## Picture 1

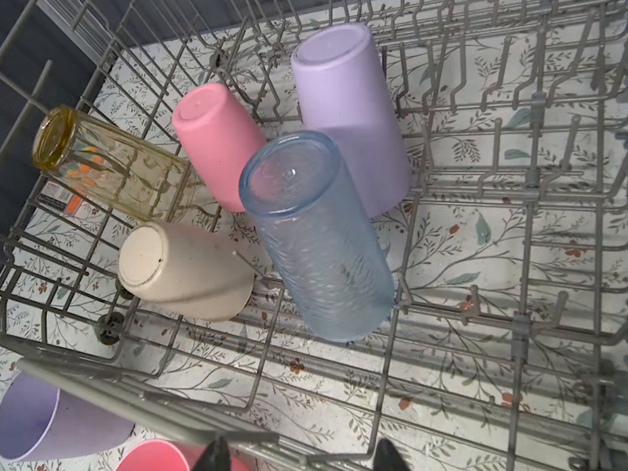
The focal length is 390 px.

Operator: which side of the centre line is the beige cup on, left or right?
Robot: left
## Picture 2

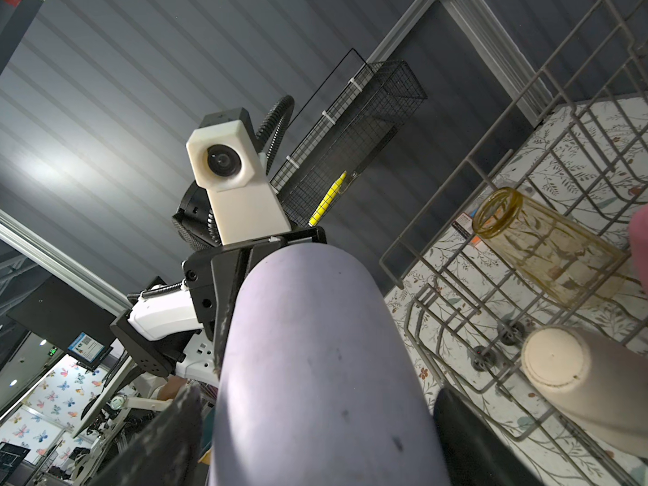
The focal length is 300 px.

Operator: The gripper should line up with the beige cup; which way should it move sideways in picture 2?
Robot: right
